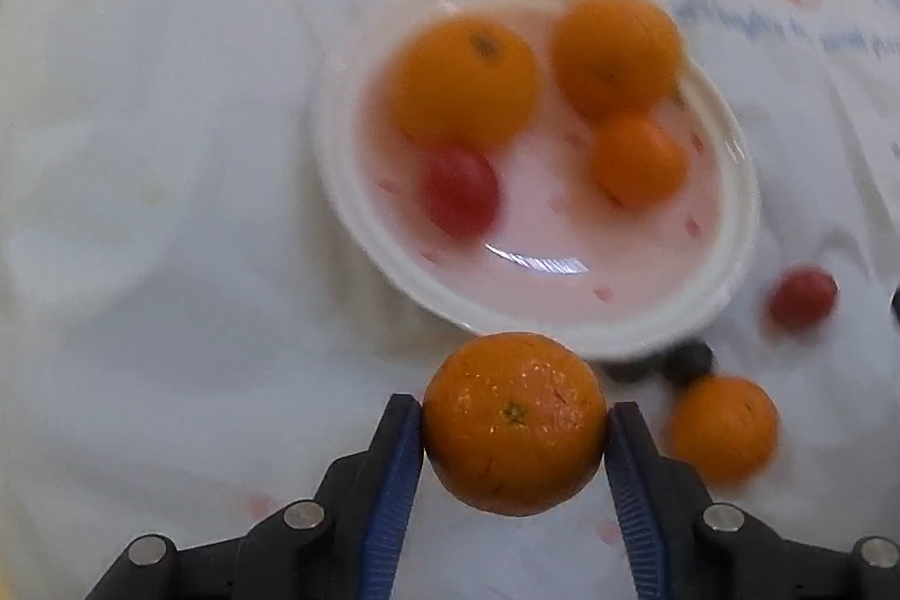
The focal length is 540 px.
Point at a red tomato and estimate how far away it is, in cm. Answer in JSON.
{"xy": [457, 190], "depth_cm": 20.0}
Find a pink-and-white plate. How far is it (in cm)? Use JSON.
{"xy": [608, 281], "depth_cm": 22.9}
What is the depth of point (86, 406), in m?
0.145
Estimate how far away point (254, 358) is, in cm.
17.7
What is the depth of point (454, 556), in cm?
17.0
